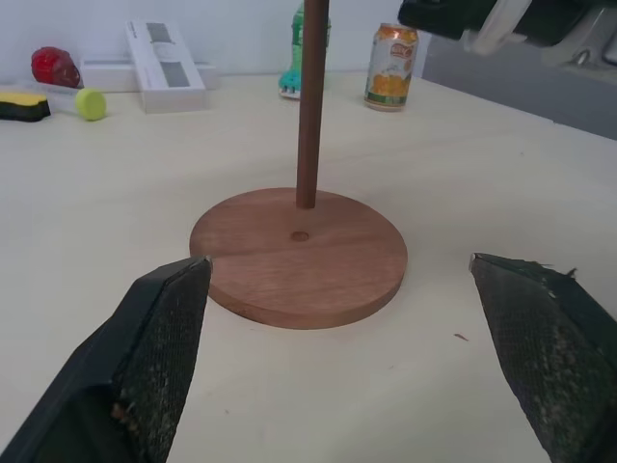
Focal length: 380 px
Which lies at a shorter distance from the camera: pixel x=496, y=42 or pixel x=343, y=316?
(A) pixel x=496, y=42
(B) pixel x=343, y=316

A

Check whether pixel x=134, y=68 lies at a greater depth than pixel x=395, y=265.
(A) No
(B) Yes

B

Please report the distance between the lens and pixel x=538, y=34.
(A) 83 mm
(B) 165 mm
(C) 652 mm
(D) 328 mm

B

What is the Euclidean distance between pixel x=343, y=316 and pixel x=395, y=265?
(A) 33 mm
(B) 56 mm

B

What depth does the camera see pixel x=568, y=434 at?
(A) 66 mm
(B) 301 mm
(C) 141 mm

A

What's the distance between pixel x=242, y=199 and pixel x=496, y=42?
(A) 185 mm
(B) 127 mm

A

